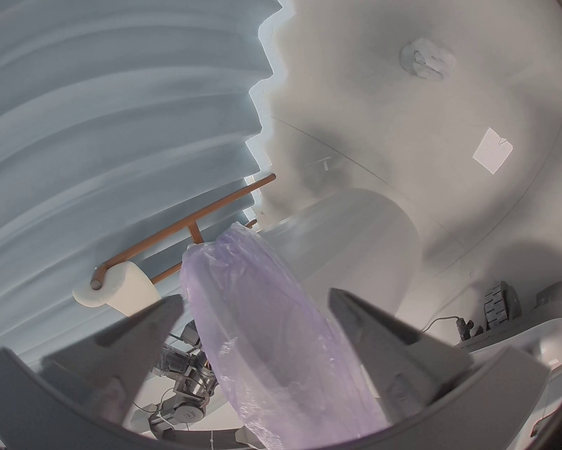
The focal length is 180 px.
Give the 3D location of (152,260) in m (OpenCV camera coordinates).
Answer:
(-0.535, 0.162, 0.654)

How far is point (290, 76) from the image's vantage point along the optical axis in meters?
0.435

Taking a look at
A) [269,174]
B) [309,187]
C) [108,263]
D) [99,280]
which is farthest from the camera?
[269,174]

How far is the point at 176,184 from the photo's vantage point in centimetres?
51.4

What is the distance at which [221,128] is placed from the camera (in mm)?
485

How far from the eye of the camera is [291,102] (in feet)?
1.595

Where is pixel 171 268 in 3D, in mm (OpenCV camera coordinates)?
(-461, 194, 687)

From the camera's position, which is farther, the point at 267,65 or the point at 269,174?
the point at 269,174

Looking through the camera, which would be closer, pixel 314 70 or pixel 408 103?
pixel 408 103

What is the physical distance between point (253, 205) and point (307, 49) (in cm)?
71.5

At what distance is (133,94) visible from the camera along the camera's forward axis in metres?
0.266

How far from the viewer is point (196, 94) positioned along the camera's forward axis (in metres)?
0.405

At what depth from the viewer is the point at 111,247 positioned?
47.4 cm

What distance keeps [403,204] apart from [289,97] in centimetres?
44.3

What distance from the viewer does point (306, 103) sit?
0.456 metres

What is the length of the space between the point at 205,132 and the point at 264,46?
341mm

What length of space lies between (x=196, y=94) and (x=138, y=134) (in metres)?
0.205

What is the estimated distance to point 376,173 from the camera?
44.2cm

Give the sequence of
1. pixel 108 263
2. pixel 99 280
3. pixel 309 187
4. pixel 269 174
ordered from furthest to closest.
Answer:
pixel 269 174, pixel 309 187, pixel 108 263, pixel 99 280

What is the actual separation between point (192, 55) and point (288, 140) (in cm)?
38.3

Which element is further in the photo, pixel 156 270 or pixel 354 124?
pixel 156 270

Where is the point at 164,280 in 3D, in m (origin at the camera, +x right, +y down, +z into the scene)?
(-0.570, 0.288, 0.788)

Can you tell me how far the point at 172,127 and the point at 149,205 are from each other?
0.795 ft
